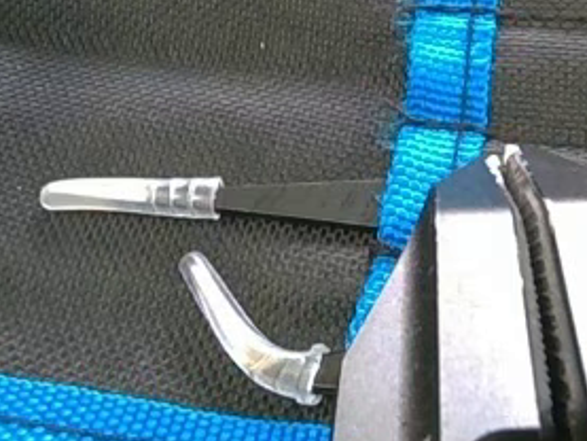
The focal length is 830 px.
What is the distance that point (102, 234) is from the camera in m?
0.110

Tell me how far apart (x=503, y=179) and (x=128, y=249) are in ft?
0.156

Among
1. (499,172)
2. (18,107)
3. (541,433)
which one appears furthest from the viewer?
(18,107)

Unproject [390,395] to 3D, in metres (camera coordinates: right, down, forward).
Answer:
(0.008, 0.013, 0.065)

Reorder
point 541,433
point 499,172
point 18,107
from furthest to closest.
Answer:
point 18,107, point 499,172, point 541,433

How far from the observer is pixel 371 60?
11.4 centimetres

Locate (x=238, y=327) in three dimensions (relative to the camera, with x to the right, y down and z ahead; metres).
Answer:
(-0.006, 0.012, 0.100)

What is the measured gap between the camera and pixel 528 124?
10.6cm

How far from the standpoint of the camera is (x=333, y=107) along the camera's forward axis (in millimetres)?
112

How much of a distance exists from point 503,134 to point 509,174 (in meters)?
0.017

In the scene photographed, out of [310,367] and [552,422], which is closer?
[552,422]

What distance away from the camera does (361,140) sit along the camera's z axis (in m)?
0.109

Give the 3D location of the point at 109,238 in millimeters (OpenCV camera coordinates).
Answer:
(-23, 2, 109)

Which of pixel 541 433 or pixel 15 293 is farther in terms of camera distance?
pixel 15 293

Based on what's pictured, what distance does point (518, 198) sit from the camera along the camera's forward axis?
83mm

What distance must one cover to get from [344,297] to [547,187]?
0.029m

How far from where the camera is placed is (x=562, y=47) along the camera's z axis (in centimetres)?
10.9

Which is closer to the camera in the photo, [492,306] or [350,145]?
[492,306]

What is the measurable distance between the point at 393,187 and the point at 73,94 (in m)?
0.047

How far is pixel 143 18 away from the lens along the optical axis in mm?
123

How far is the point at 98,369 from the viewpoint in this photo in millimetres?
102
